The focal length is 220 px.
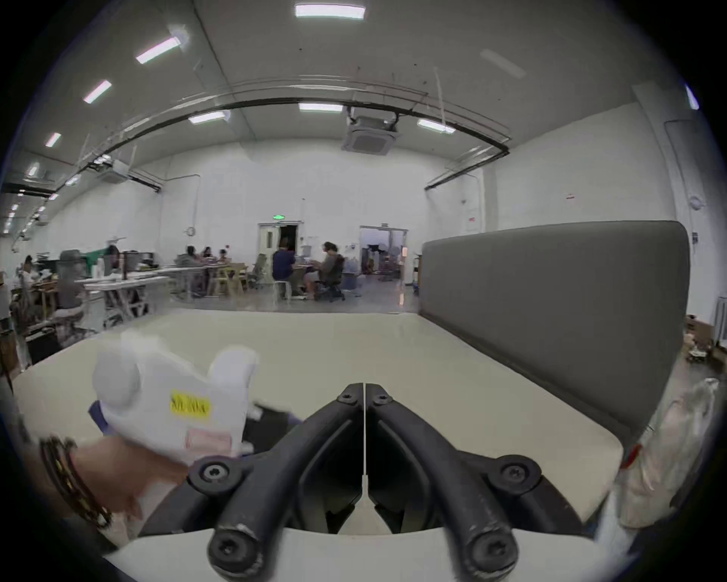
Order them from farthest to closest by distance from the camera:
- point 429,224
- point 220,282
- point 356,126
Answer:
1. point 429,224
2. point 220,282
3. point 356,126

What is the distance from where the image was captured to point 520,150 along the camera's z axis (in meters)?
4.935

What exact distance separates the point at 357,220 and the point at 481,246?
6581 millimetres

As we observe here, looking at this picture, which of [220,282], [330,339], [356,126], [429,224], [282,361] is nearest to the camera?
[282,361]

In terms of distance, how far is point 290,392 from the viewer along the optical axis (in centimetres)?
52.0

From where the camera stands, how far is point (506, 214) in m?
6.191

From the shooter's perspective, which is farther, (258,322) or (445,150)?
(445,150)

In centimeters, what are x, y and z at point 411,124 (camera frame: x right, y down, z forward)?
(149.0, -514.7, 524.5)

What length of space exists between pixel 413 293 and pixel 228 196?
692.2 centimetres

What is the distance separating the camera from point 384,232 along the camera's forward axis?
733.3cm

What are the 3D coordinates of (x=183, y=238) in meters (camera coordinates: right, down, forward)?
(-6.436, -1.868, 5.760)

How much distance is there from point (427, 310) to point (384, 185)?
6.818 meters

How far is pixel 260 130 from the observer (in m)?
5.291

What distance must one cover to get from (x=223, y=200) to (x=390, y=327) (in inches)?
299.71

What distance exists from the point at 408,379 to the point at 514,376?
378mm

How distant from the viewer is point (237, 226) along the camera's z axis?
6.210 meters

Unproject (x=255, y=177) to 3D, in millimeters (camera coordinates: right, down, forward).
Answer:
(-3657, -3859, 6064)

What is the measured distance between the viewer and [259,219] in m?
6.345

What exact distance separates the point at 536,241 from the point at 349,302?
164.16 inches

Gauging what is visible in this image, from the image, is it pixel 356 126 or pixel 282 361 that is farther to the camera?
pixel 356 126

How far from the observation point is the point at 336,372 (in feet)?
2.157

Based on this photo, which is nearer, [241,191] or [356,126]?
[356,126]

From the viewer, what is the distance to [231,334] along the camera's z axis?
89.6 cm
